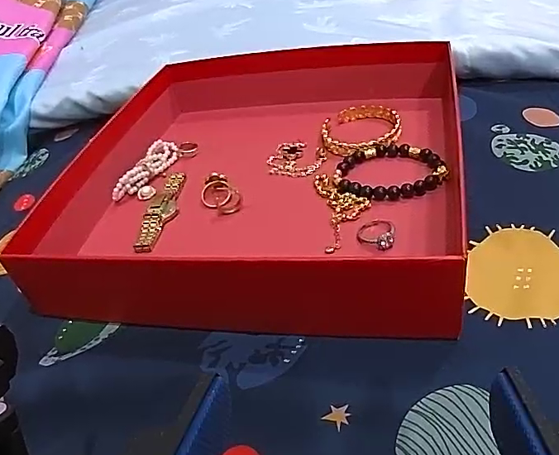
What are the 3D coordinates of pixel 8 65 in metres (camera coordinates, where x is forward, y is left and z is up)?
(0.485, 0.300, 0.176)

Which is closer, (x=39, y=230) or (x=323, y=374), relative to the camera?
(x=323, y=374)

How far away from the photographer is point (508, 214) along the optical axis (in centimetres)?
26.5

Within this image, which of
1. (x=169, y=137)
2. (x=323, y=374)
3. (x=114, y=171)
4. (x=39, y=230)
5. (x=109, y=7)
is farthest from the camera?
(x=109, y=7)

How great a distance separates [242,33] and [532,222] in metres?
0.347

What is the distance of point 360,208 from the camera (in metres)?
0.292

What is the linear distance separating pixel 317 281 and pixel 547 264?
12.2cm

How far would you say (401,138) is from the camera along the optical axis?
347 mm

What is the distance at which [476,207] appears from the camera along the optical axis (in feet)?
0.905

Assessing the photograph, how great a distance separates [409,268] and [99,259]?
0.139 m

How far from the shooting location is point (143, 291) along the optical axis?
0.236 meters

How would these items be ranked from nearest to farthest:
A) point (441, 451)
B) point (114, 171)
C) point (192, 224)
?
point (441, 451), point (192, 224), point (114, 171)

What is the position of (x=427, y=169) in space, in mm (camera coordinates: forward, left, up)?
(312, -92, 37)

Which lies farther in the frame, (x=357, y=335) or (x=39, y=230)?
(x=39, y=230)

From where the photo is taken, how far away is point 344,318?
0.215m

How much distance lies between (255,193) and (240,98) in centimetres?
13.1

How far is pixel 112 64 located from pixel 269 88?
190mm

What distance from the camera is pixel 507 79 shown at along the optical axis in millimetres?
392

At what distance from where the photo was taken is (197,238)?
1.005ft

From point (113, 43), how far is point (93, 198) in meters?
0.287

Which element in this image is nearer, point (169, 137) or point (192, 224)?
point (192, 224)

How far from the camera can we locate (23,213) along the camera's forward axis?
386 millimetres

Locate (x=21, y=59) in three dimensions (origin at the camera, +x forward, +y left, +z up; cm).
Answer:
(49.7, 29.1, 18.5)
